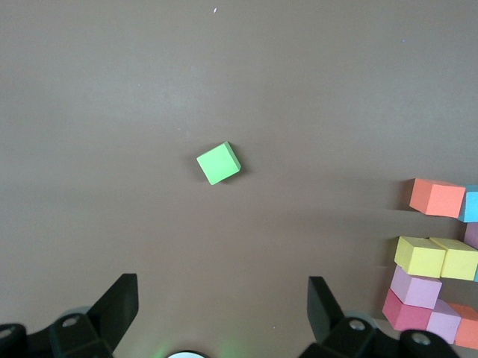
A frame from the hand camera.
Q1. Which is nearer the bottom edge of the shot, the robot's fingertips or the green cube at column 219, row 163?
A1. The robot's fingertips

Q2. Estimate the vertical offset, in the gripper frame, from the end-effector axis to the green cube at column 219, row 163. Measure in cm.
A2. 6.3 cm up

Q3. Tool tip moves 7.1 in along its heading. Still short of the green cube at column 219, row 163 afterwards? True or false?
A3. True

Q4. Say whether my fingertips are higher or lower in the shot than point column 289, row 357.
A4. Higher

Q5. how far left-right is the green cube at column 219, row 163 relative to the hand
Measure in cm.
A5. 3.0 cm left

